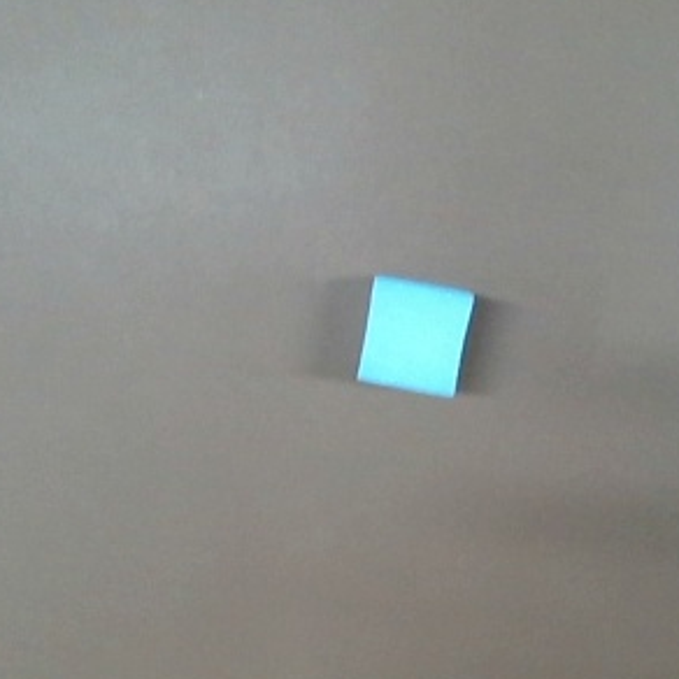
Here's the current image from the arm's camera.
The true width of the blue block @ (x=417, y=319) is 6 cm.
